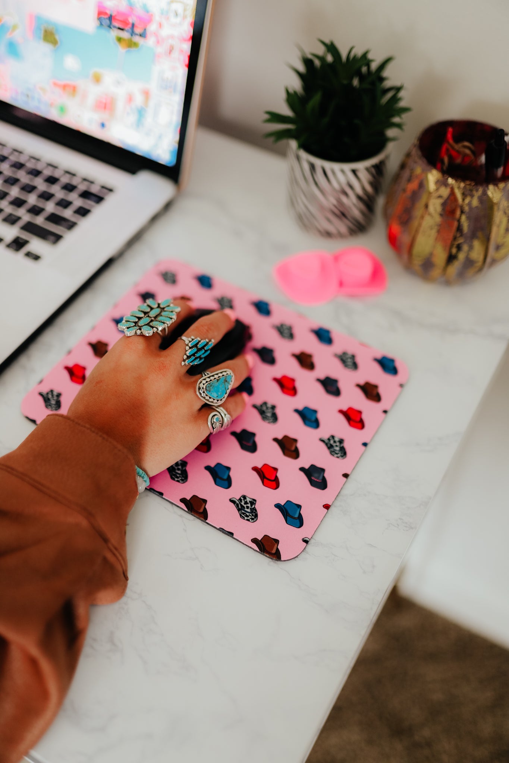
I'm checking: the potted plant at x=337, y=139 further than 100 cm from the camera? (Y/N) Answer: N
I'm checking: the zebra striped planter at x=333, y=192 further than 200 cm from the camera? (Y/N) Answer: N
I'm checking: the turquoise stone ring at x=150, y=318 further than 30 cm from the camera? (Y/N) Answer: Y
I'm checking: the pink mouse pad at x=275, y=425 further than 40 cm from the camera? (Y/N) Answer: Y
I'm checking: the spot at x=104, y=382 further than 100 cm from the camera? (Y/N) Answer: N
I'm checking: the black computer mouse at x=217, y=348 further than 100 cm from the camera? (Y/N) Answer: N
